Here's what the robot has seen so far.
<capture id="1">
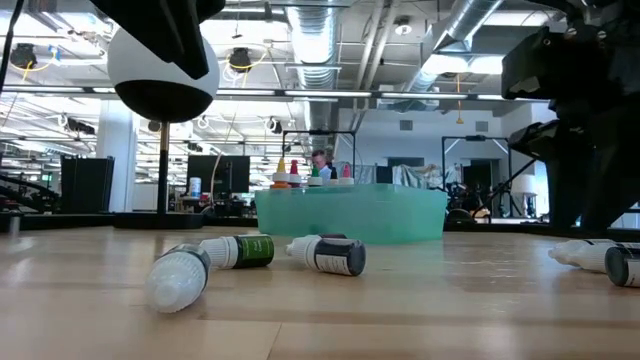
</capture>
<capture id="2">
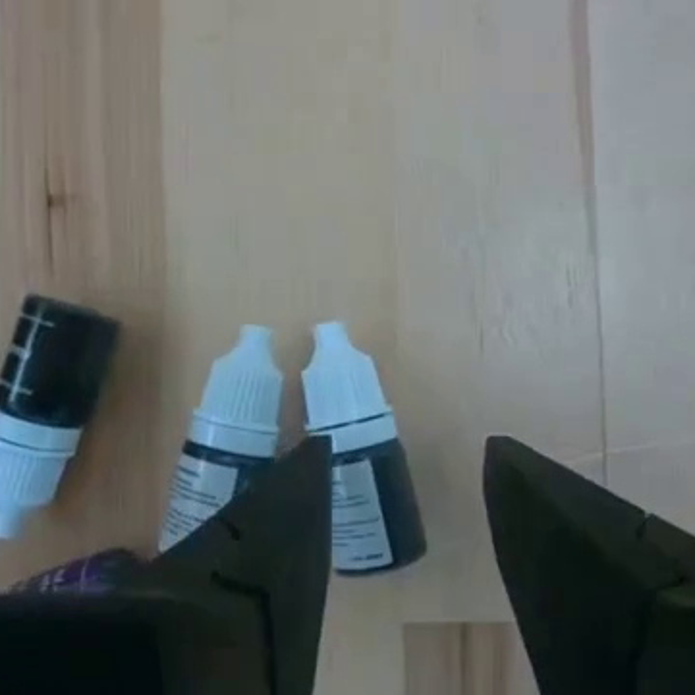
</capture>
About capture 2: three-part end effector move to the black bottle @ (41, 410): 0.070 m left, then 0.003 m up, then 0.013 m forward.
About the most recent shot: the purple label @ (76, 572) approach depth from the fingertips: 0.008 m.
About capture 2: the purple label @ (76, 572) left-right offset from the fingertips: 0.067 m left.
